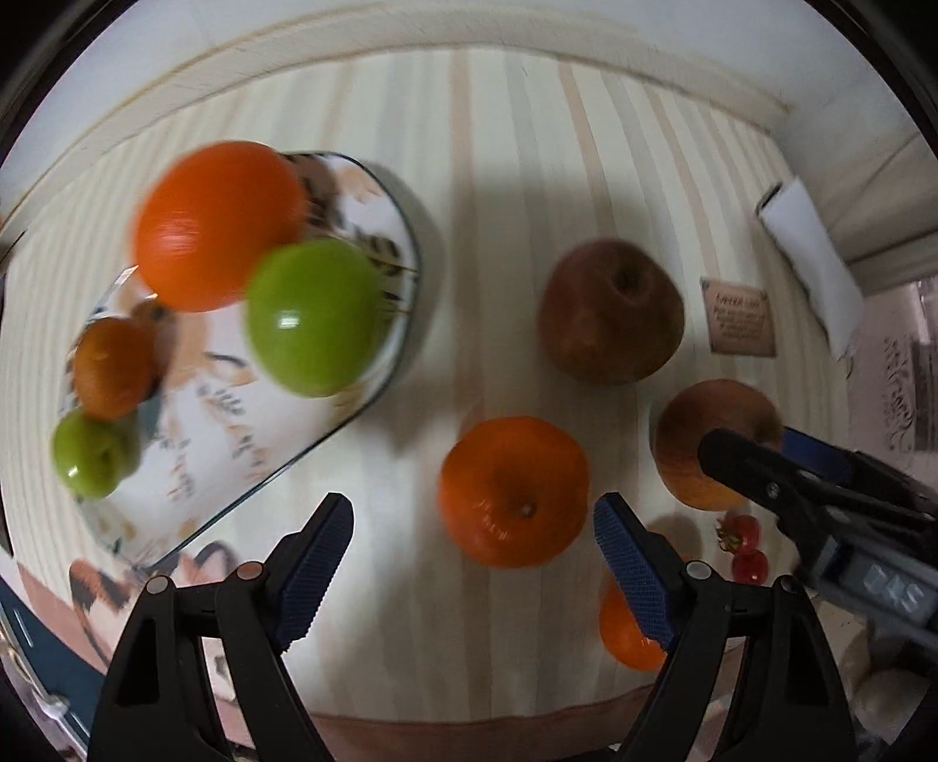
Relative to the camera, the patterned plate sits at a depth of 14.0 cm.
Measured point to point, the patterned plate at (x=375, y=375) and the small orange at (x=513, y=489) are 6.9 cm apart.
A grasp on the small orange requires a jaw opening of about 5.9 cm.
